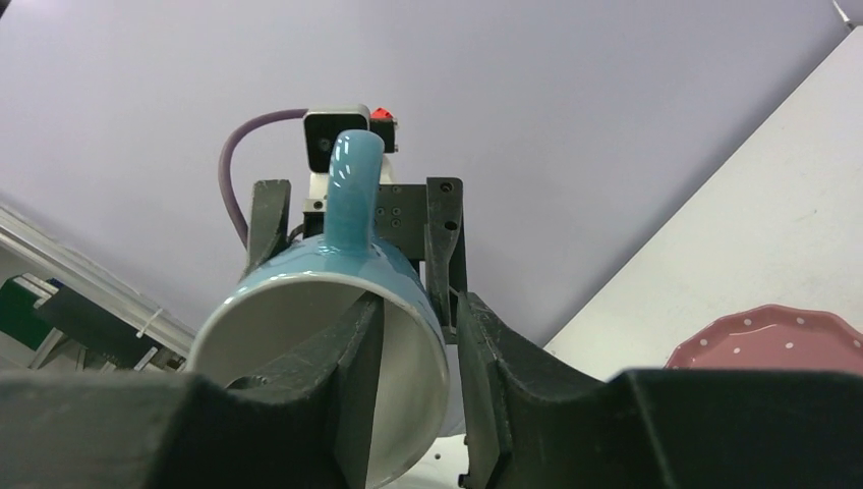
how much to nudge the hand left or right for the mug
Roughly 1.8 cm to the left.
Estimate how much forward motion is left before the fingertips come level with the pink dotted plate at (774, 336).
11.8 cm in the pointing direction.
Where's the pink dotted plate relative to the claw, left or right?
Right, no doubt.
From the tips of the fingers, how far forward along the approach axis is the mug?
Looks like 0.8 cm.
